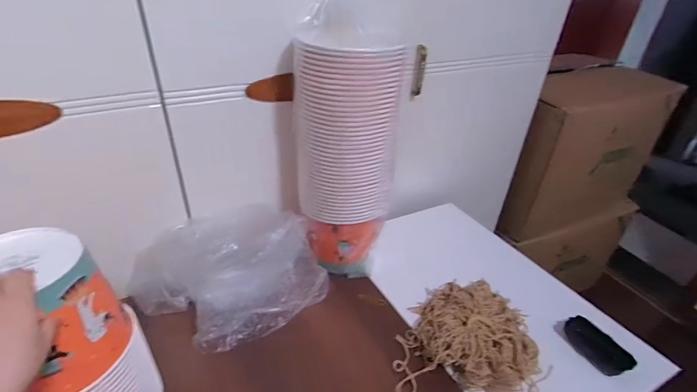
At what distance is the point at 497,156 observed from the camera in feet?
4.13

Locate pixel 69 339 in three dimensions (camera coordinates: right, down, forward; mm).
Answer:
(-289, 149, 410)

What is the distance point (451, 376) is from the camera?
60.3 centimetres

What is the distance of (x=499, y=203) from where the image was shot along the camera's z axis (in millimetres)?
1335

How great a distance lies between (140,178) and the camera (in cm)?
87.4

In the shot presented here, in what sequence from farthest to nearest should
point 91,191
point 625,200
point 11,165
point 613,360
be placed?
point 625,200
point 91,191
point 11,165
point 613,360

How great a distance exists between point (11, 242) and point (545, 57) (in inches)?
43.90

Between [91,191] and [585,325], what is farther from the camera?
[91,191]

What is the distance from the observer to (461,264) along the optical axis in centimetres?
108.1

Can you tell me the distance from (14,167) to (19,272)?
0.51m

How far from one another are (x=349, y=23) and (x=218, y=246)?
53.5 cm

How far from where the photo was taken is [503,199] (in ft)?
4.31

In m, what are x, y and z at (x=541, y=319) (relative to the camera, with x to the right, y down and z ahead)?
(0.446, 0.285, 0.884)

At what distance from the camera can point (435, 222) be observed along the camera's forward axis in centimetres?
112.2

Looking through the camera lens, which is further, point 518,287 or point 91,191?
point 518,287

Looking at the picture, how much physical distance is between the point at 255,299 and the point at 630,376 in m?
0.63

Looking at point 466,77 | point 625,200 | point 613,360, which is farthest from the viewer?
point 625,200

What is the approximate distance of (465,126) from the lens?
1.32 meters

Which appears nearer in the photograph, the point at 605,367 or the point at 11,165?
the point at 605,367

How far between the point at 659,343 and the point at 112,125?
2826 mm

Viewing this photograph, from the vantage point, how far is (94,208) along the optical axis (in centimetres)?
83.5

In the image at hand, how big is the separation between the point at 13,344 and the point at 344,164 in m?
0.48

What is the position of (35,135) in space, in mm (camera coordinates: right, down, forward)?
(-575, -110, 748)
